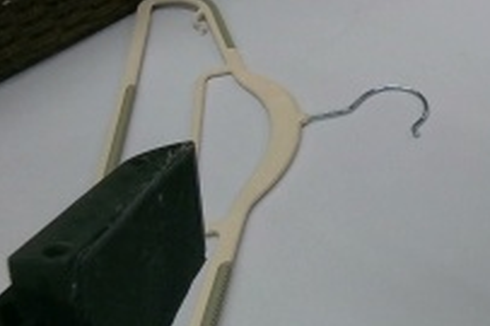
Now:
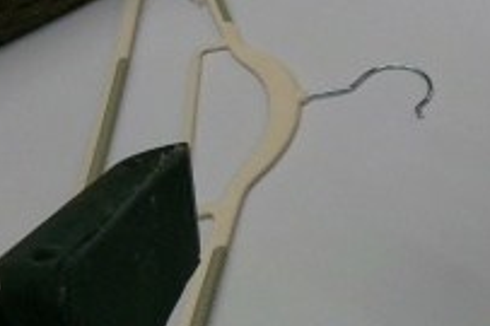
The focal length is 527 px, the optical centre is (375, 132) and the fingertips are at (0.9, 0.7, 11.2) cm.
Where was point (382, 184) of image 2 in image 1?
[380, 201]
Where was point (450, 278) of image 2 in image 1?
[447, 292]
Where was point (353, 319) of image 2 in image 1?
out of view
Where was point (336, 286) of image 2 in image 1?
[338, 300]
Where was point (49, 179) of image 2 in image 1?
[59, 202]
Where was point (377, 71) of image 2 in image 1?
[375, 92]
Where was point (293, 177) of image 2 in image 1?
[294, 195]
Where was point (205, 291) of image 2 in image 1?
[211, 306]
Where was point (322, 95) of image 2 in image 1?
[321, 116]
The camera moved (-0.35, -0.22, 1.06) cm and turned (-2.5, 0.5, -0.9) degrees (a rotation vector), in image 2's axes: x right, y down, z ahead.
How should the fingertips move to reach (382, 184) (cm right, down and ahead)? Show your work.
Same point in image 1: (380, 201)
Lens distortion: small
Without the rotation = (380, 201) rotated by (2.5, -0.5, 0.9) degrees = (374, 178)
Disparity in x = 374 - 382 = -8 px, too small to triangulate
Depth ≈ 27.1 cm
Right of the camera = (x - centre x) · depth / focal length = (382 - 375) · 27.1 / 527 = 0.4 cm
Down from the camera = (y - centre y) · depth / focal length = (184 - 132) · 27.1 / 527 = 2.7 cm
Offset = (right, down, depth) - fingertips = (0.4, 2.7, 27.1) - (0.9, 0.7, 11.2) = (-0.5, 2.0, 15.9) cm
Would the fingertips close on that exact spot? no
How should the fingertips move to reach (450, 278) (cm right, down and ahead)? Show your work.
Same point in image 1: (447, 292)
Lens distortion: small, but there's too little parallax to triangulate reliably
Depth ≈ 22.9 cm
Right of the camera = (x - centre x) · depth / focal length = (450 - 375) · 22.9 / 527 = 3.3 cm
Down from the camera = (y - centre y) · depth / focal length = (278 - 132) · 22.9 / 527 = 6.3 cm
Offset = (right, down, depth) - fingertips = (3.3, 6.3, 22.9) - (0.9, 0.7, 11.2) = (2.4, 5.6, 11.7) cm
Would the fingertips close on that exact spot? no
